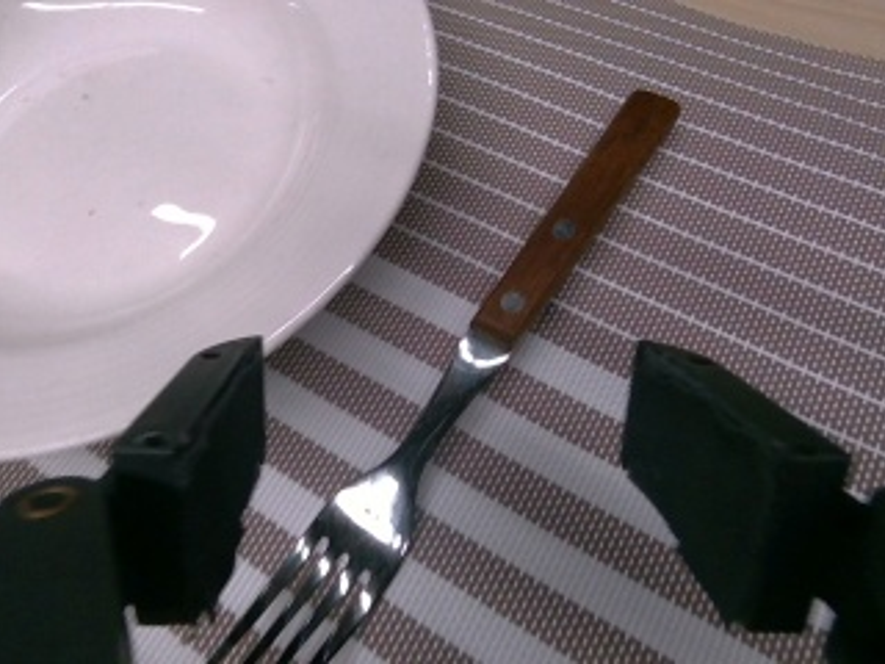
- To centre the placemat seen at (781, 255), which direction would be productive to pan, right or left?
- right
- I want a half-size crop that includes the part of the white plate seen at (109, 172). Which half do I discard, left or right?
- right
